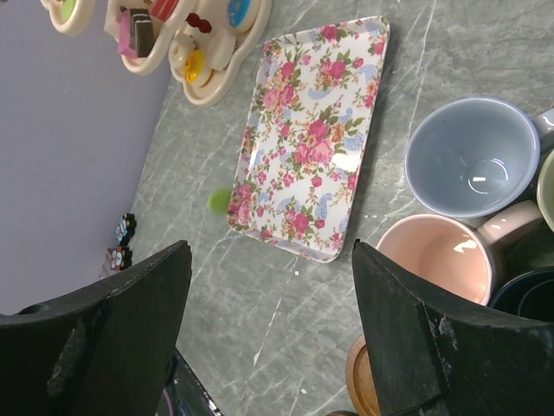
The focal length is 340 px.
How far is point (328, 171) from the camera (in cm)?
42.7
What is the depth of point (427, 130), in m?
0.260
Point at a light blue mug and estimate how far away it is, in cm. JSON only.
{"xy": [473, 152], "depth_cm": 28.1}
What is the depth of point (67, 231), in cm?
77.0
